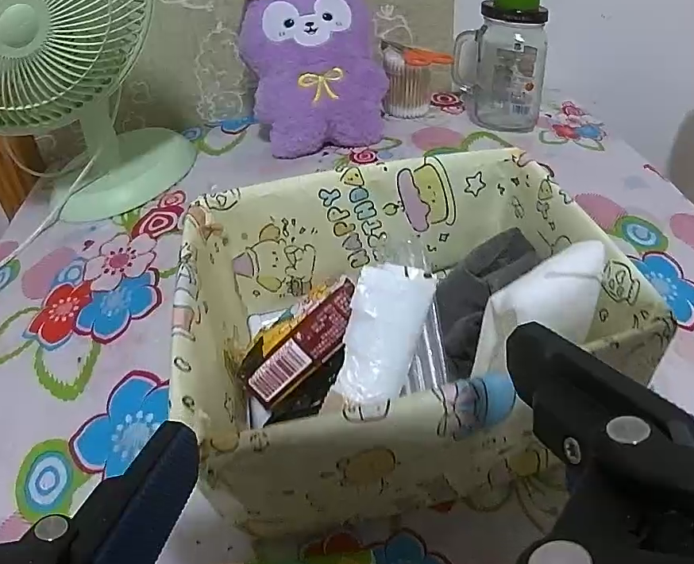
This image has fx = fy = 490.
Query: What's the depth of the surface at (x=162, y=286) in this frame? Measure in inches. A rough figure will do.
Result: 14
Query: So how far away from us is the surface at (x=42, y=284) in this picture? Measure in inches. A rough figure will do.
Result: 14
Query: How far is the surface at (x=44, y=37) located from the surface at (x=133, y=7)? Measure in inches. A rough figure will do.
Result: 3
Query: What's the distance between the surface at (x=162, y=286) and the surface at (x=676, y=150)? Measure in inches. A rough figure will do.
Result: 33
